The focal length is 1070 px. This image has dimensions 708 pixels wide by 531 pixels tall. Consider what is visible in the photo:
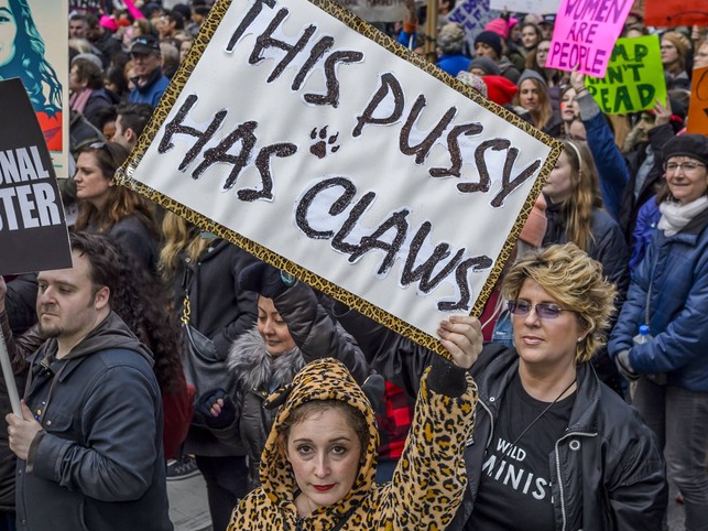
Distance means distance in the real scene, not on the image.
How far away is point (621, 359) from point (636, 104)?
2.96 m

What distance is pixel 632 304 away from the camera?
518 centimetres

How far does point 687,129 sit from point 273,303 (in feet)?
11.4

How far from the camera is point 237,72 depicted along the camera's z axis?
278cm

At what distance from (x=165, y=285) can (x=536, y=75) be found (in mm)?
4148

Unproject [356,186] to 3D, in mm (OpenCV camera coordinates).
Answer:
(6, -208, 2821)

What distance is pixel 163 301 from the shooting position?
4237 millimetres

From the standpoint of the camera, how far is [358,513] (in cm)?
276

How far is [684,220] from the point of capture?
4940 millimetres

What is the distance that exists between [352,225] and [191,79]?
1.86 ft

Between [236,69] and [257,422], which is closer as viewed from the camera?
[236,69]

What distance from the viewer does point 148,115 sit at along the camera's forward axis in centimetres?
752

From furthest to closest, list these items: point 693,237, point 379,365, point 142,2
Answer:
point 142,2
point 693,237
point 379,365

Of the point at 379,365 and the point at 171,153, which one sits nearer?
the point at 171,153

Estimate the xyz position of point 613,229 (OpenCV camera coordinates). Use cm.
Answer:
(126, -17, 522)

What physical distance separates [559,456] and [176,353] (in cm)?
159

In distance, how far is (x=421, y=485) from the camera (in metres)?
2.59

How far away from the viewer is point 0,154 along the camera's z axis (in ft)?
10.7

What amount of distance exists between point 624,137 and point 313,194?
543 centimetres

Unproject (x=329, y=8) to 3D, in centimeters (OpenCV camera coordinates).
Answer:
(-6, -67, 279)

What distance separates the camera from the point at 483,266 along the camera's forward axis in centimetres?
282

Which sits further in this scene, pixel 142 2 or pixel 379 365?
pixel 142 2

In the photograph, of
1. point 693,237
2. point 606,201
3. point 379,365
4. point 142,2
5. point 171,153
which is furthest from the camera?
point 142,2
